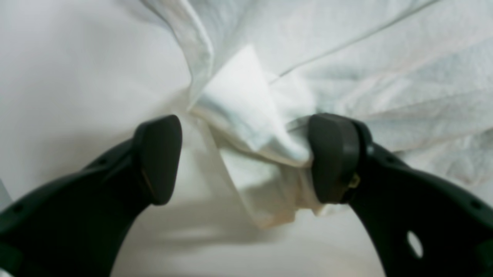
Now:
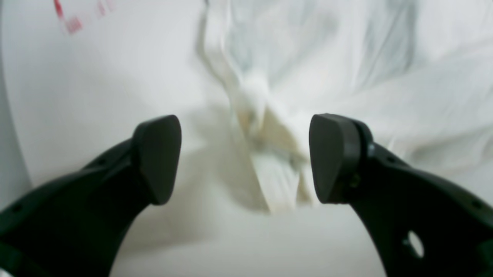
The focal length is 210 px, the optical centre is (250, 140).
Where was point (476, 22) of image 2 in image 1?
out of view
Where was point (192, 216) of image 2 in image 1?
[173, 219]
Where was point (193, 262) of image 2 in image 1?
[181, 265]
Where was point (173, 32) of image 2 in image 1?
out of view
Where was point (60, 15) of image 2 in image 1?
out of view
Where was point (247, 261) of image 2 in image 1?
[241, 268]
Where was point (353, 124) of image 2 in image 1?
on the gripper
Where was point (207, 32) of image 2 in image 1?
out of view
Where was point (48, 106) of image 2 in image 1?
out of view
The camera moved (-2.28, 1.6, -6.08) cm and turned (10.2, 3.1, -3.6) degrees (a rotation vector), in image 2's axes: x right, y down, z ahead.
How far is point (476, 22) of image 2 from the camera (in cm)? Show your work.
Match in image 1: out of view, so can't triangulate
Estimated depth: about 15.0 cm
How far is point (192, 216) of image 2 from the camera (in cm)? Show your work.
Match in image 1: (173, 219)
Lens distortion: small
Corrected for the turn = (173, 219) rotated by (-10.2, -3.1, 3.6) degrees = (146, 262)
Parallax in x = 146 - 192 = -46 px
Pixels from centre = 146 - 250 = -104 px
Depth = (focal length * move right - pixels from centre * move ahead) / parallax = (210 * (-2.28) - (-104) * (-6.08)) / (-46) = (-478.8 - 632.32) / (-46) = -1111.12 / (-46) = 24.2 cm
